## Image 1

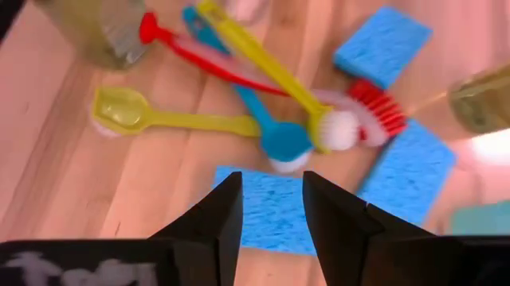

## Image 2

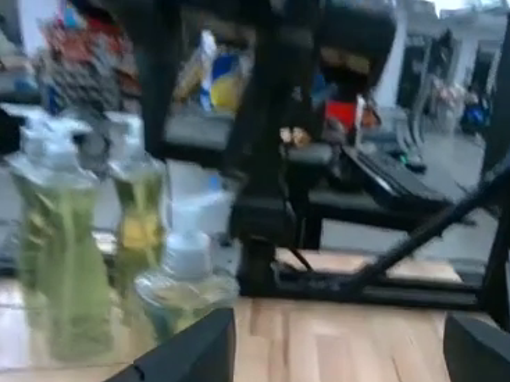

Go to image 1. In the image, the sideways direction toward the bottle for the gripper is right.
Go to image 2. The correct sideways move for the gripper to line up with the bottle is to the left.
